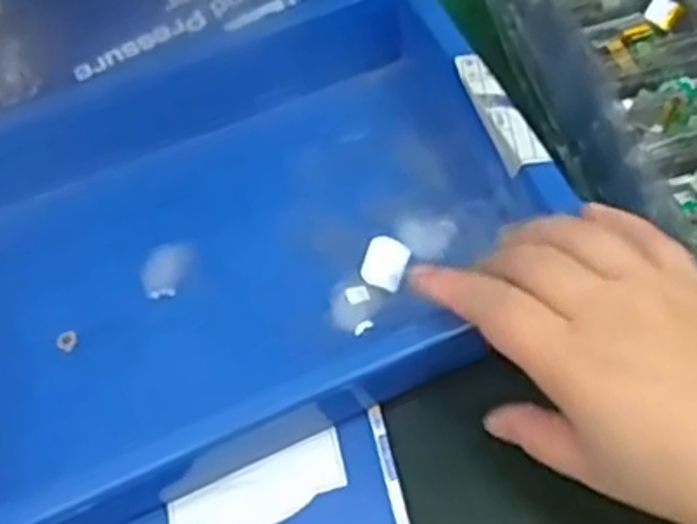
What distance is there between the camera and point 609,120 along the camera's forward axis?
1.529ft

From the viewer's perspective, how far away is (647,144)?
0.459m

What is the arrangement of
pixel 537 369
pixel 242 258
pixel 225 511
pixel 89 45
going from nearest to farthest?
pixel 537 369
pixel 225 511
pixel 242 258
pixel 89 45

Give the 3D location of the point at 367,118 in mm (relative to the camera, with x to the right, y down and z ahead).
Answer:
(10, -76, 516)

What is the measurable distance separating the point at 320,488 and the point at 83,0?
0.358 meters

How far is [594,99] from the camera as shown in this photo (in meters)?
0.473

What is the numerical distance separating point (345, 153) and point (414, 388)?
13.2 cm

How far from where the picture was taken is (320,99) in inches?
20.56

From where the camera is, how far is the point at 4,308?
475 mm

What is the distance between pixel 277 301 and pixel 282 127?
10.0cm

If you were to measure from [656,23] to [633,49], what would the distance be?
2.4cm

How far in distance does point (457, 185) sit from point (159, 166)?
0.500ft

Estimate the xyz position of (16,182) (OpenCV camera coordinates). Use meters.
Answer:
(-0.162, -0.040, 0.492)

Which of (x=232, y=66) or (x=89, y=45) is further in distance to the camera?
(x=89, y=45)

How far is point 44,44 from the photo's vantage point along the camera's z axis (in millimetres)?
610

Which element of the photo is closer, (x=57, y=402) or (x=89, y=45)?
(x=57, y=402)

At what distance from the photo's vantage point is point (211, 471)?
0.447 meters

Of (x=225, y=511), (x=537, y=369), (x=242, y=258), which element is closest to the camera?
(x=537, y=369)

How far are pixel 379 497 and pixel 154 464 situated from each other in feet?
0.332

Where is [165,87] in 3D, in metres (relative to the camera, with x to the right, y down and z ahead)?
(-0.094, -0.090, 0.510)

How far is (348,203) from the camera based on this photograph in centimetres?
49.5

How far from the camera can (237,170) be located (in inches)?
20.01

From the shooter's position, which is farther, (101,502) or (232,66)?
(232,66)
